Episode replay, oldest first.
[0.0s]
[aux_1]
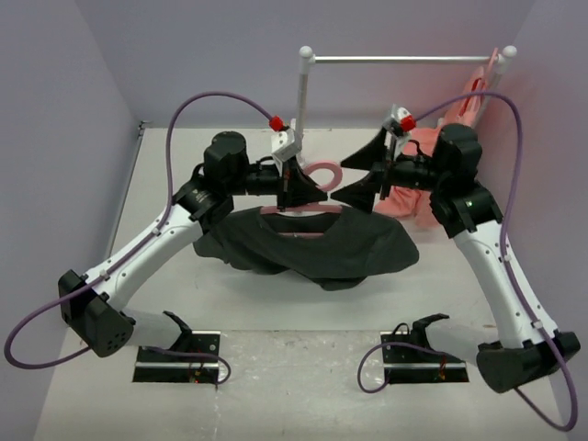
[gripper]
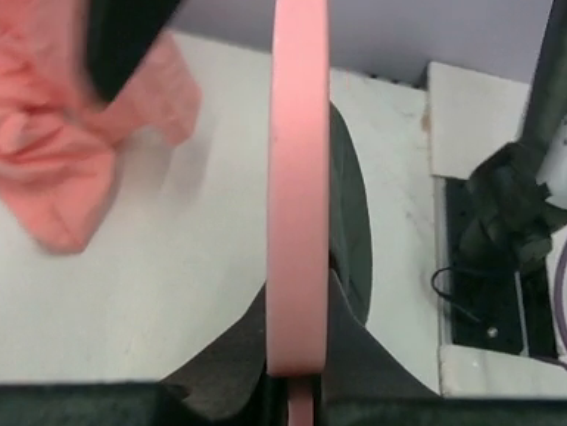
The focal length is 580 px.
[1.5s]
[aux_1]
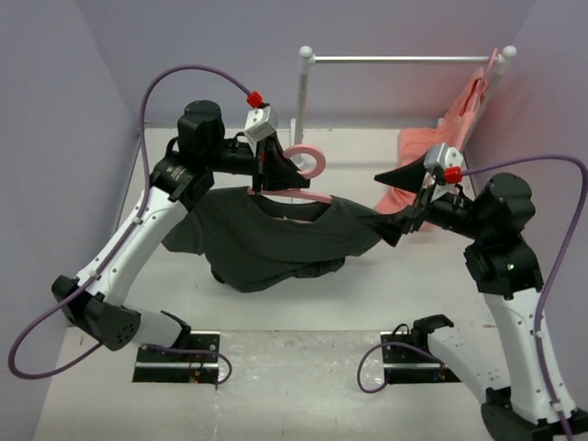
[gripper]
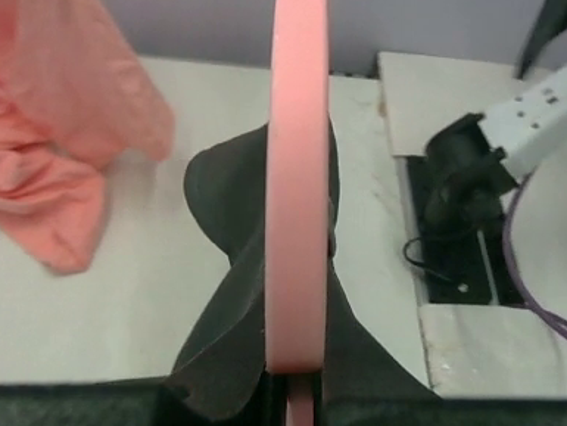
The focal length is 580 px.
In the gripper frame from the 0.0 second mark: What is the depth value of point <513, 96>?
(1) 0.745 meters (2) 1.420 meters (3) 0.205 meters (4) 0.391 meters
1
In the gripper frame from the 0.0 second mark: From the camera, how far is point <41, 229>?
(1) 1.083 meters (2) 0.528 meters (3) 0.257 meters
2
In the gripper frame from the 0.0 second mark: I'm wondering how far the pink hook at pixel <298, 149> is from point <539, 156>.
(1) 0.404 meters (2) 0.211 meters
1
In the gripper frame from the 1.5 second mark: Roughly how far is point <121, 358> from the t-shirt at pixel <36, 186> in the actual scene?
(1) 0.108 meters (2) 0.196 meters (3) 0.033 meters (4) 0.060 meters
2
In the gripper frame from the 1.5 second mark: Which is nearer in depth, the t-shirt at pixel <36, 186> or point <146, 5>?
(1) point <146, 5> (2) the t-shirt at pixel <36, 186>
2
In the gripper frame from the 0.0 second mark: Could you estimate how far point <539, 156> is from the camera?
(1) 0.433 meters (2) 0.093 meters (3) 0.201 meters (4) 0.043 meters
1
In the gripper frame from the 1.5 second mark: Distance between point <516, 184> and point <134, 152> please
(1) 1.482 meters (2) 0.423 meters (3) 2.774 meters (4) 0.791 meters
2
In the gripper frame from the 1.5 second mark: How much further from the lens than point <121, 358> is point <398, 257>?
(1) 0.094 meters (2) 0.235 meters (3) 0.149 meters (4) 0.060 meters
1
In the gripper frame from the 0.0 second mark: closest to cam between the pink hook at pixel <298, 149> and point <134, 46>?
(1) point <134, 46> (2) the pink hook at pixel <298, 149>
2
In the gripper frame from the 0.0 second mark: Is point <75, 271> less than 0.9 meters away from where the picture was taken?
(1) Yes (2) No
1
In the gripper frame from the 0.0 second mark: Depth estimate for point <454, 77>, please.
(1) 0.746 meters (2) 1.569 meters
1
